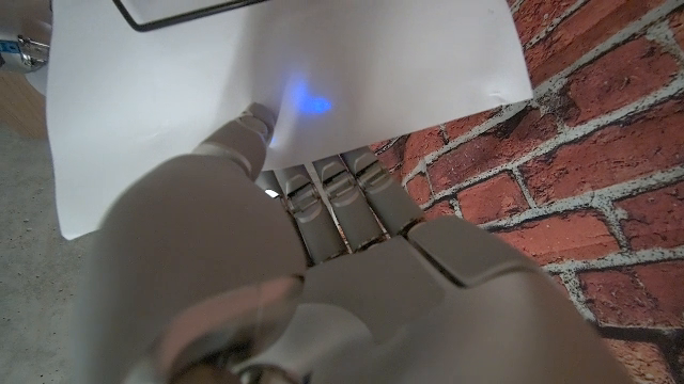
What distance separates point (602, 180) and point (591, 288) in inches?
4.64

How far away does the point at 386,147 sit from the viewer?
0.643 metres

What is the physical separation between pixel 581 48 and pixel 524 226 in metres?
0.209

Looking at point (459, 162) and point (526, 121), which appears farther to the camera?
point (459, 162)

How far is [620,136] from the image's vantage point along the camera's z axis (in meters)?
0.263

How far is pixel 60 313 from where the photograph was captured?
17.69 inches

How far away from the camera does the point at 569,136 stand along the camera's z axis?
0.292m

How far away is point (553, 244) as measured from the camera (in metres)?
0.311

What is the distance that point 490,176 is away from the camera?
0.365 meters

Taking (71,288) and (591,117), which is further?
(71,288)

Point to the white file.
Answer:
(214, 85)

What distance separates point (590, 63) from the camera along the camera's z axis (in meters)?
0.275

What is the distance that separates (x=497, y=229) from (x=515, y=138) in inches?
4.89

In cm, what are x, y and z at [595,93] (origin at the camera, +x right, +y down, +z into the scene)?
(29.6, -10.9, 27.2)

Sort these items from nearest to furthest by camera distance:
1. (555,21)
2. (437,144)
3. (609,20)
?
(609,20)
(555,21)
(437,144)

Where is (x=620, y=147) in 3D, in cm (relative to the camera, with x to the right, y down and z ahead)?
(31.0, -5.0, 26.1)

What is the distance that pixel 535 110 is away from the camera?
31.9cm

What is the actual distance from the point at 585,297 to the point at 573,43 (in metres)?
0.285
